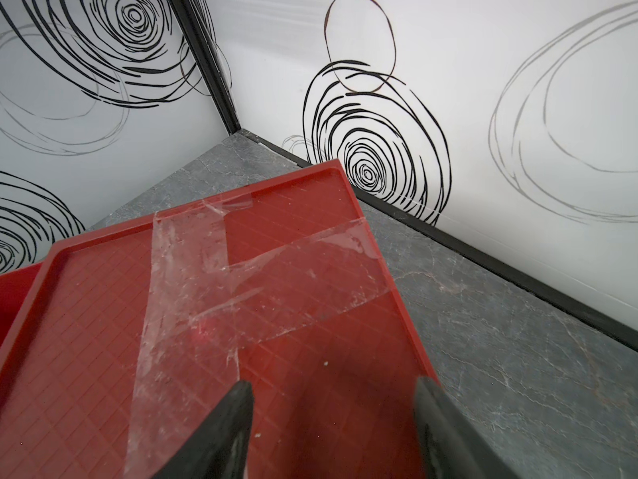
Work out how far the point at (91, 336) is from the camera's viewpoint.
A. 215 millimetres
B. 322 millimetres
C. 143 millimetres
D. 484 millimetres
C
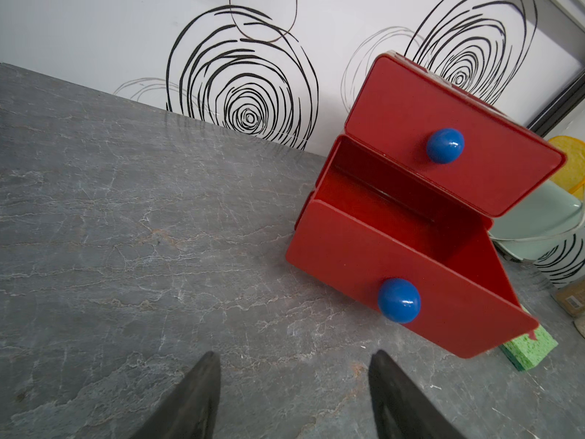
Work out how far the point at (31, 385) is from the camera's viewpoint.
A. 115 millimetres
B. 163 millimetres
B
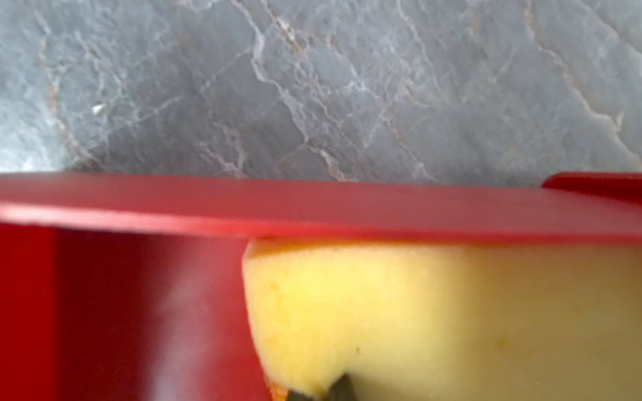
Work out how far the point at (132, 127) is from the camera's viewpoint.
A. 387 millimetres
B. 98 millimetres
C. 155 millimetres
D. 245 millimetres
B
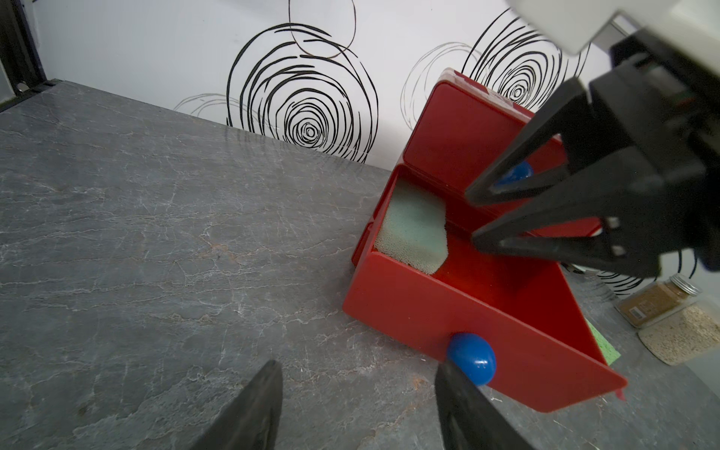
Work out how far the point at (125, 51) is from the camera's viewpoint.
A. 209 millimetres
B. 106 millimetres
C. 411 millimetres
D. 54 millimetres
C
